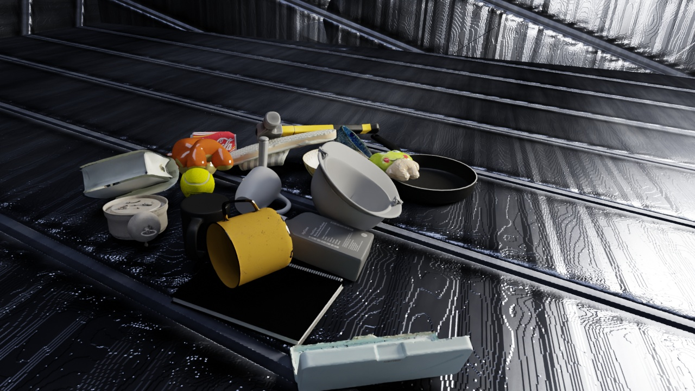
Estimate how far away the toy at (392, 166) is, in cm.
105.3
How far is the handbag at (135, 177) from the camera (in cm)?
96.0
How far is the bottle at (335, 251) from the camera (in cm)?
81.1
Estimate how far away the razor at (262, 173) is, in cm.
103.7
